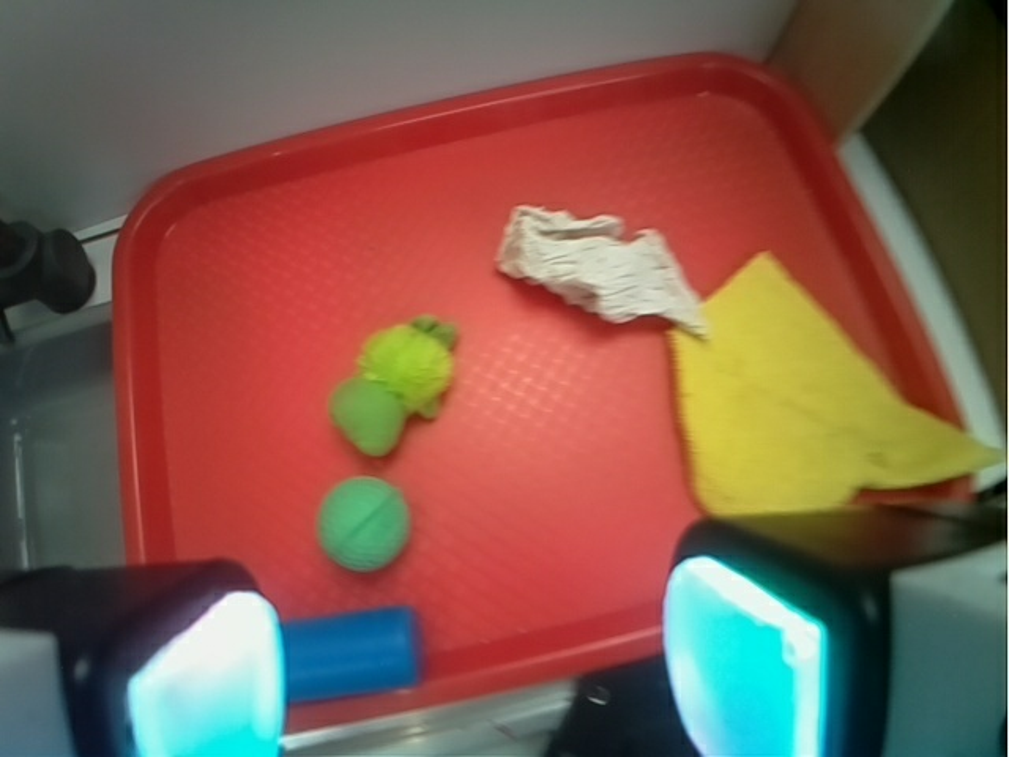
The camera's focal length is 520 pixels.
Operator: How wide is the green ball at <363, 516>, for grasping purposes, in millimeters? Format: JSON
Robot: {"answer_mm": 38}
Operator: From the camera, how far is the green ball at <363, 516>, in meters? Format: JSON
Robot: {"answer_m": 0.214}
